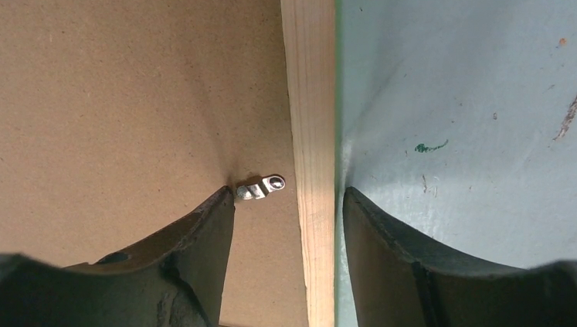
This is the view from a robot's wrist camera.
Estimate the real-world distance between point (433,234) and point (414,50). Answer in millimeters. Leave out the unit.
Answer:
89
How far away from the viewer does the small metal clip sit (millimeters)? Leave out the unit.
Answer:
149
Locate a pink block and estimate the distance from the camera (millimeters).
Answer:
Pink block not found
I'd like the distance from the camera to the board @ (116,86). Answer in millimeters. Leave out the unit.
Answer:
132
